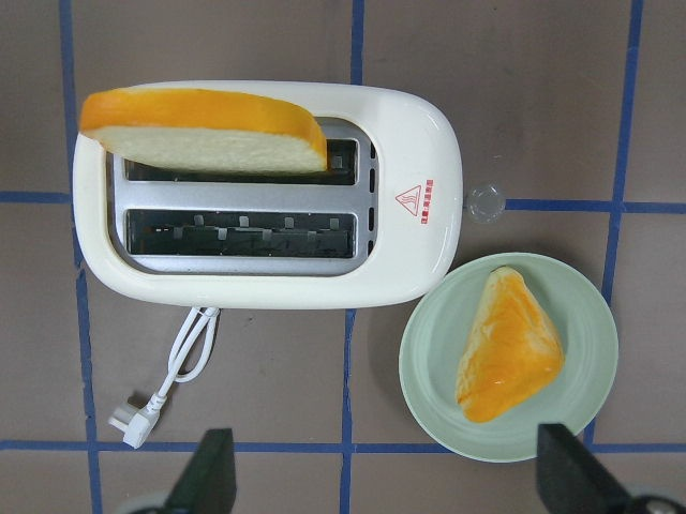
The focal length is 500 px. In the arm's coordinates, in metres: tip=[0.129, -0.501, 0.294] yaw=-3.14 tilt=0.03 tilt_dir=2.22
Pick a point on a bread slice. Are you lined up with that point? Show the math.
Bread slice: pixel (512, 356)
Where the gripper would land: (354, 283)
Gap right in the picture ~ 0.132 m
Gap up in the picture ~ -0.057 m
Picture right, in the arm's axes = (cos(yaw), sin(yaw)) = (cos(-3.14), sin(-3.14)) = (-1.000, -0.002)
Picture up, in the arm's axes = (-sin(yaw), cos(yaw)) = (0.002, -1.000)
Move = gap right * picture right + gap up * picture up = 0.132 * (-1.000, -0.002) + (-0.057) * (0.002, -1.000) = (-0.132, 0.057) m
New position = tip + move = (0.129, -0.501) + (-0.132, 0.057) = (-0.003, -0.444) m
Distance to move = sqrt((-0.132)**2 + 0.057**2) = 0.144 m
Lined up (within 0.02 m)? 0.144 >= 0.02, so no
